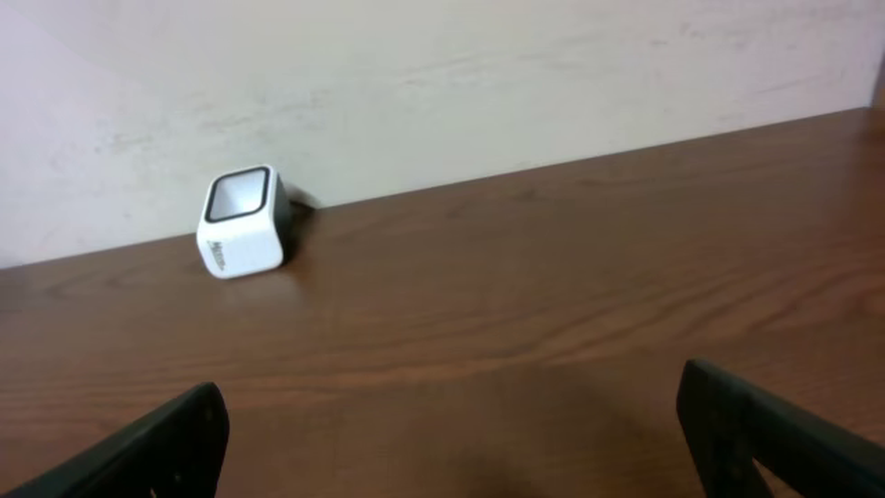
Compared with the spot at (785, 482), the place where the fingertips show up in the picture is higher.
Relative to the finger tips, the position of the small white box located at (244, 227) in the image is higher.
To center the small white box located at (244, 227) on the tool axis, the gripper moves 21 centimetres to the left and 10 centimetres down.
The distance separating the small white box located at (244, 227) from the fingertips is 43 centimetres.
